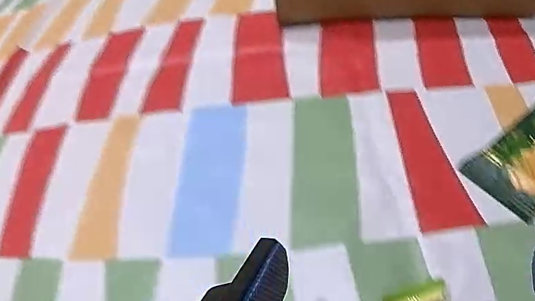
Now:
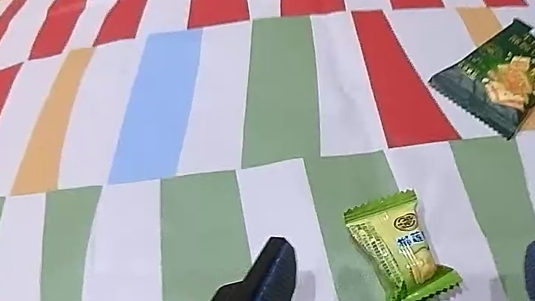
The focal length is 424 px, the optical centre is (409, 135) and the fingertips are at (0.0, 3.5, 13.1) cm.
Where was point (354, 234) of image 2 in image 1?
out of view
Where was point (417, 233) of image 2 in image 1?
out of view
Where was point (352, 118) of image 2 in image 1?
[388, 203]
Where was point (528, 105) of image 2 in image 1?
out of view
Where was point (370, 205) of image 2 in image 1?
[405, 291]
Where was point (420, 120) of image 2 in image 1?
[449, 206]
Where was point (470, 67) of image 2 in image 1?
[496, 153]
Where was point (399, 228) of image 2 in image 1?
out of view
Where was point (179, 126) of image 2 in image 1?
[230, 206]
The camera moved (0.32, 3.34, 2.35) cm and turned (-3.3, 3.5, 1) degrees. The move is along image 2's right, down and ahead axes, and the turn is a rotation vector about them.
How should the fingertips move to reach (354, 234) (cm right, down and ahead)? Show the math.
Match in image 1: out of view, so can't triangulate
Depth by eye ≈ 15.7 cm
Right of the camera = (x - centre x) · depth / focal length = (354 - 409) · 15.7 / 424 = -2.0 cm
Down from the camera = (y - centre y) · depth / focal length = (234 - 135) · 15.7 / 424 = 3.7 cm
Offset = (right, down, depth) - fingertips = (-2.0, 3.7, 15.7) - (0.0, 3.5, 13.1) = (-2.0, 0.2, 2.6) cm
Would closing now pinch that exact spot? no
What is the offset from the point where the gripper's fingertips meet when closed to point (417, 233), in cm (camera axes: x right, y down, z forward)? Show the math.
Match in image 1: out of view, so can't triangulate
Depth by eye ≈ 15.6 cm
Right of the camera = (x - centre x) · depth / focal length = (417 - 409) · 15.6 / 424 = 0.3 cm
Down from the camera = (y - centre y) · depth / focal length = (233 - 135) · 15.6 / 424 = 3.6 cm
Offset = (right, down, depth) - fingertips = (0.3, 3.6, 15.6) - (0.0, 3.5, 13.1) = (0.3, 0.1, 2.5) cm
Would closing now pinch that exact spot? no
